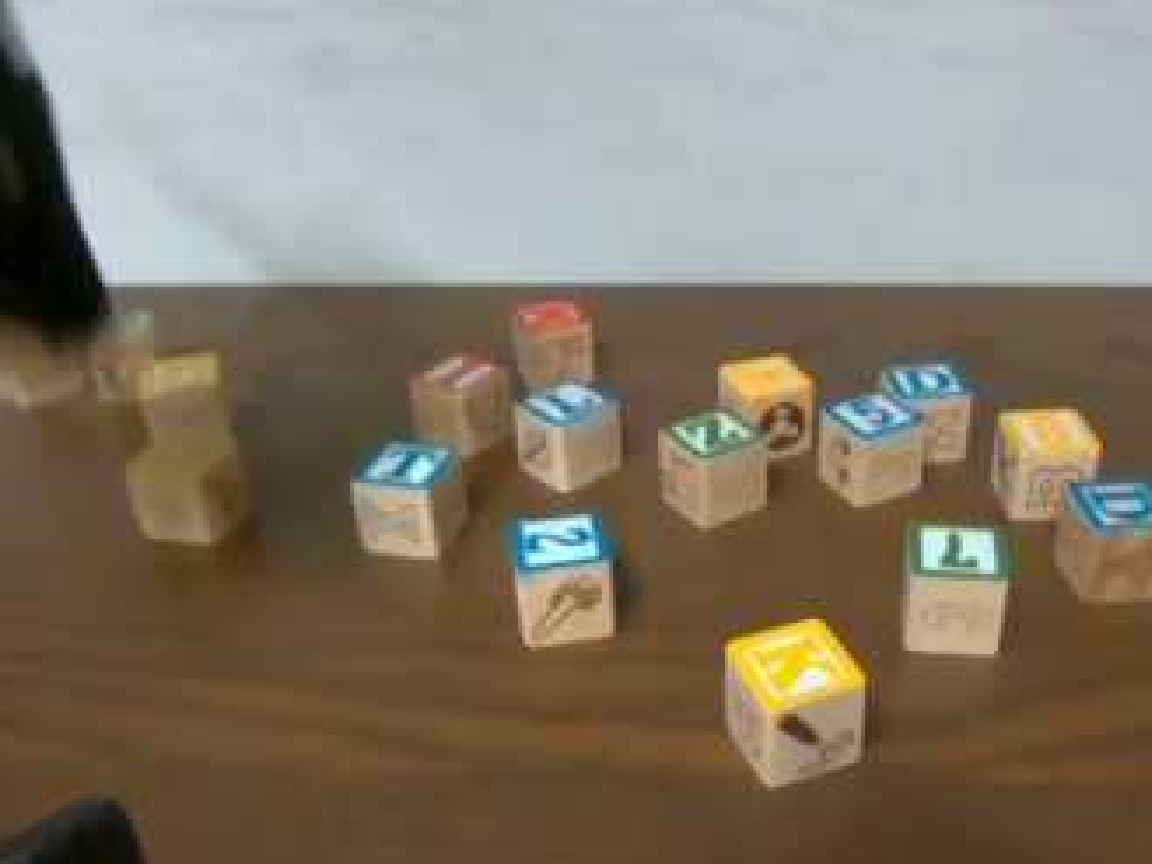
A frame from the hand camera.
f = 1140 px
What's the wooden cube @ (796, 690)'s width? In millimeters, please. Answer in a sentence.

The wooden cube @ (796, 690) has a width of 40mm.

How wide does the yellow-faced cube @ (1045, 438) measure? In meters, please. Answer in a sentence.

A gripper closing on the yellow-faced cube @ (1045, 438) needs an opening of about 0.037m.

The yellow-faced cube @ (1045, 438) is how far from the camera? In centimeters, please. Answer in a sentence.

In camera coordinates, the yellow-faced cube @ (1045, 438) has a depth of 41.6cm.

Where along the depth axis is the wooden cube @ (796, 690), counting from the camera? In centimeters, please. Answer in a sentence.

The z-distance from the camera to the wooden cube @ (796, 690) is 30.3cm.

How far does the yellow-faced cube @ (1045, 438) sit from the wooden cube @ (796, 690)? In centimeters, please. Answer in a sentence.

The distance separating the wooden cube @ (796, 690) and the yellow-faced cube @ (1045, 438) is roughly 16.8cm.

